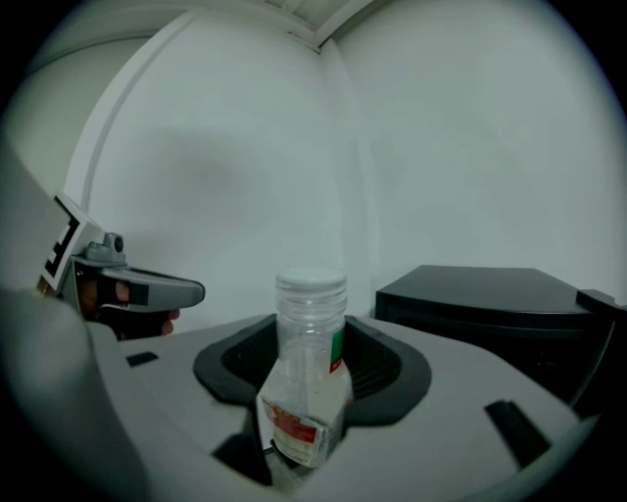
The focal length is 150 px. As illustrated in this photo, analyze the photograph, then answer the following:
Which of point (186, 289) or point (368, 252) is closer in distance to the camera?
point (186, 289)

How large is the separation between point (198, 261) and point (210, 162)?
296 mm

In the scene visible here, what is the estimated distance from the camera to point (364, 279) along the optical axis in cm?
56.4

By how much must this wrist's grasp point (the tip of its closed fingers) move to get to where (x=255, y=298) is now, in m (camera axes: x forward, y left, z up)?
(0.340, 0.183, -0.118)

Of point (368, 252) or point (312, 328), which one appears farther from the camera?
point (368, 252)

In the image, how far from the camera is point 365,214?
559mm

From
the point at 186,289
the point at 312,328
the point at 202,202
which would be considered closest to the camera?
the point at 312,328

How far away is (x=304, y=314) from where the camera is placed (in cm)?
7.2

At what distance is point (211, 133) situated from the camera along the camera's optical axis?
35.0cm

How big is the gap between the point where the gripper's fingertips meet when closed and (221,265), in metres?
0.39

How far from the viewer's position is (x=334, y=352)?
74mm

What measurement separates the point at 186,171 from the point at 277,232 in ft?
1.14

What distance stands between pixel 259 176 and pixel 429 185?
22.84 inches

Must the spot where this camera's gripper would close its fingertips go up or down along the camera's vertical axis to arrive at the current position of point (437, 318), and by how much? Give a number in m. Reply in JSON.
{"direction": "down", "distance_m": 0.044}

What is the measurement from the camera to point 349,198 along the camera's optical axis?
0.61 metres

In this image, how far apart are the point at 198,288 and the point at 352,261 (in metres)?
0.56

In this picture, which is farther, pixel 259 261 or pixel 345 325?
pixel 259 261

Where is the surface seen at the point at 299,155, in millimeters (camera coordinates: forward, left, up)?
(560, 61, 376)

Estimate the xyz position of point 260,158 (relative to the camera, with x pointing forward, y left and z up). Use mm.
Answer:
(460, 189, 307)

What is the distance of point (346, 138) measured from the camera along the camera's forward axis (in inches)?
23.74

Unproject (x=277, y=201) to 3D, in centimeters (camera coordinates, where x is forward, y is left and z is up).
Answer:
(50.5, 12.8, 15.7)

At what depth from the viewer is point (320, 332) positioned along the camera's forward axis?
0.235 ft

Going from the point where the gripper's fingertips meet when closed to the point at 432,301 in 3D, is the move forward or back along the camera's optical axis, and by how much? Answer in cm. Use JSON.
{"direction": "forward", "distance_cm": 5.3}

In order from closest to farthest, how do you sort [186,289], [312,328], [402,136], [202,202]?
1. [312,328]
2. [186,289]
3. [202,202]
4. [402,136]

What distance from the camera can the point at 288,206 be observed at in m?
0.53

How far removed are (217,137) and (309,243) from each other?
0.50 m

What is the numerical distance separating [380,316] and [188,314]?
0.48 m
